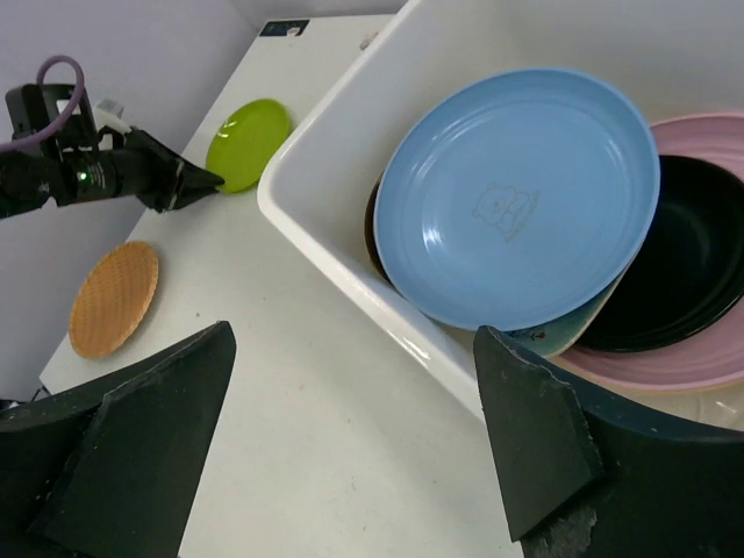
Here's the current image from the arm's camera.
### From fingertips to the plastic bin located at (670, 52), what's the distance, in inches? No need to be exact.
About 12in

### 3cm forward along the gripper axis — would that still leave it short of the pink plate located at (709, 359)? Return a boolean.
True

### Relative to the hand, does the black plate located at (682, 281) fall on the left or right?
Right

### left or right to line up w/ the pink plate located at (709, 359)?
Right

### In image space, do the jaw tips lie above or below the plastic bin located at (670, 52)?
Below

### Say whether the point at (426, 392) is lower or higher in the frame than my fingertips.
Lower

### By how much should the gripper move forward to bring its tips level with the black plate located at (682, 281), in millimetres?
About 98mm

